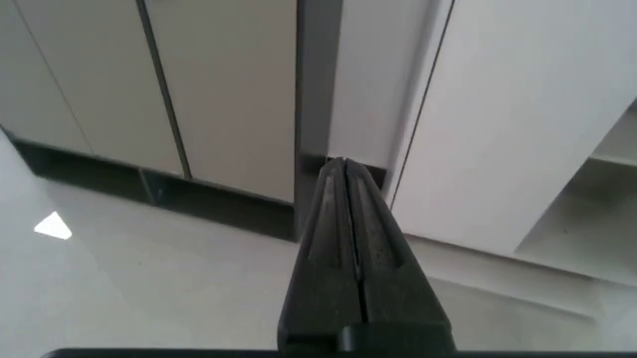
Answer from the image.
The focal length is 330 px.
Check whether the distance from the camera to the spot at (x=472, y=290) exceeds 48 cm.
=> Yes
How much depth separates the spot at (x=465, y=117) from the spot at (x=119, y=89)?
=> 13.0 cm
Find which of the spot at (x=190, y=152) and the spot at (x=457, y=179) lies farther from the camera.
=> The spot at (x=190, y=152)
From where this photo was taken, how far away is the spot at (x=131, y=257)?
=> 78.0 cm
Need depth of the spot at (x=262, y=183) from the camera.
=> 72.2 cm
